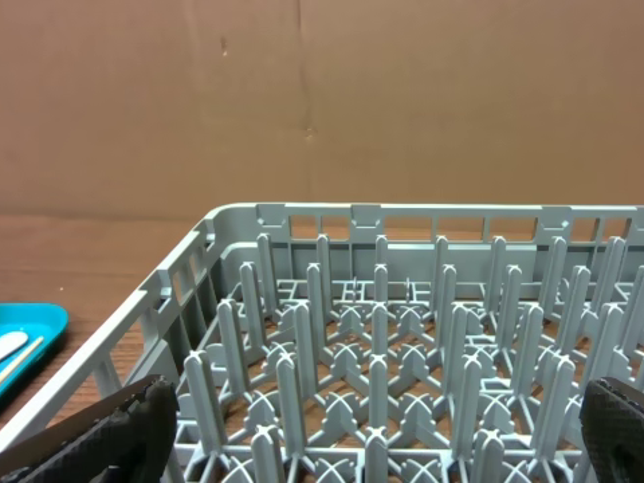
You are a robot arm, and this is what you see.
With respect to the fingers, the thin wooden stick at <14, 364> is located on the left.
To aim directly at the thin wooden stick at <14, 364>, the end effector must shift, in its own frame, down.
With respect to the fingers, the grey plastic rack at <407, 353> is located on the right.
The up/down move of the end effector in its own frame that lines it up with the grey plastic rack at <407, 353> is 157 mm down.
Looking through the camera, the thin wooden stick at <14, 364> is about 358 mm away.
